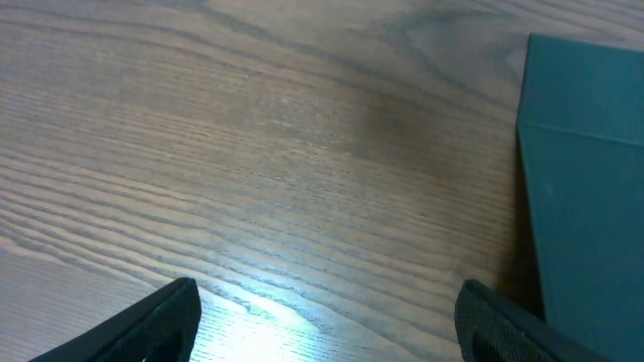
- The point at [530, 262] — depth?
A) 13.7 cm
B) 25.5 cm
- B
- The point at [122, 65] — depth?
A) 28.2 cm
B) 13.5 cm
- A
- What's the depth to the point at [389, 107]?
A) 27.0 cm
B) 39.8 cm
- A
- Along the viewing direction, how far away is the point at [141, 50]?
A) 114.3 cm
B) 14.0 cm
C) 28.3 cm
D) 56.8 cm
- C
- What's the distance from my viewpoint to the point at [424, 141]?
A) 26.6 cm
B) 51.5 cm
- A
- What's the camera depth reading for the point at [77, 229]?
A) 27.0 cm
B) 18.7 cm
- A
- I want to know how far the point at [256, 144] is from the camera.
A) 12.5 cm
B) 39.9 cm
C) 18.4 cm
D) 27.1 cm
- D
